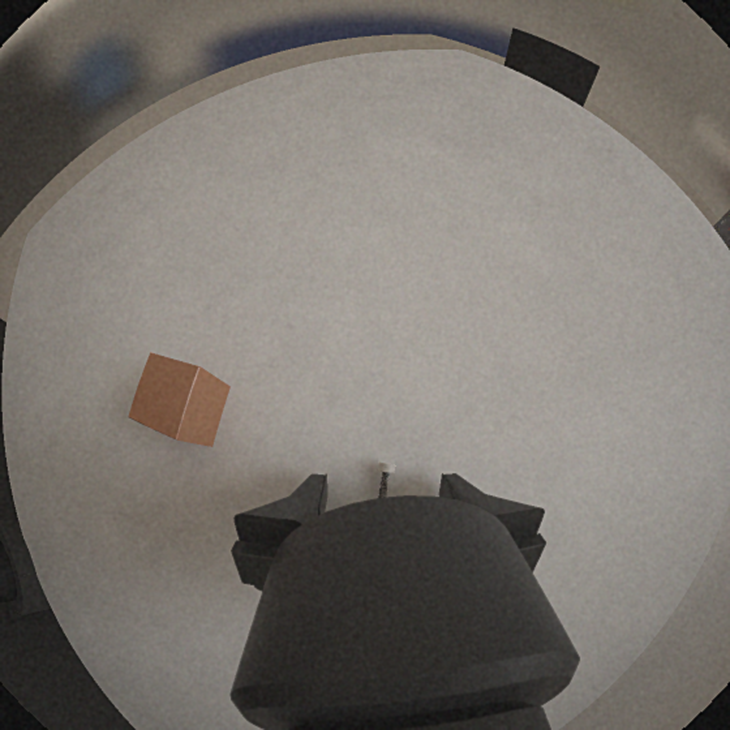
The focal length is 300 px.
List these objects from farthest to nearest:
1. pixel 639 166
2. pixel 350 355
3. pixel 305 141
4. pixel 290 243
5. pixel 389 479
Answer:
pixel 639 166, pixel 305 141, pixel 290 243, pixel 350 355, pixel 389 479

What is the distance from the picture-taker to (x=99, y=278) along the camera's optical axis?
0.178 meters

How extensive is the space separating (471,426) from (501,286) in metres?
0.087

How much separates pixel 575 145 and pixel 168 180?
0.471 m

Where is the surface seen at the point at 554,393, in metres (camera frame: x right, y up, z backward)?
(0.103, -0.015, -0.141)

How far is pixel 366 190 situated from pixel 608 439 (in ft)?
0.746

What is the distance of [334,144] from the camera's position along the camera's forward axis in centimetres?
21.7

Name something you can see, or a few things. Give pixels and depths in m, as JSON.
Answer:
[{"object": "bolt", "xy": [385, 477], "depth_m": 0.125}, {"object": "cube", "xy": [179, 400], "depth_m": 0.110}]

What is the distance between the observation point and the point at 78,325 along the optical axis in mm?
163

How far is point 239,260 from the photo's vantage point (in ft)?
0.567

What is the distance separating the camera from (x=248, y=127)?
24.2 cm

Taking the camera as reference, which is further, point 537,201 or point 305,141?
point 305,141

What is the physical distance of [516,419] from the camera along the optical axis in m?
0.138

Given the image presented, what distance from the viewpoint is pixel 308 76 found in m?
0.303

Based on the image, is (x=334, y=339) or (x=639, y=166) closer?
(x=334, y=339)

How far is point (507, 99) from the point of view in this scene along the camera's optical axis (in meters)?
0.277

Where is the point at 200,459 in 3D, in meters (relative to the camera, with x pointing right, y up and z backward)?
(-0.084, -0.048, -0.133)

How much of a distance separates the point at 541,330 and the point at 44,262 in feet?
1.644
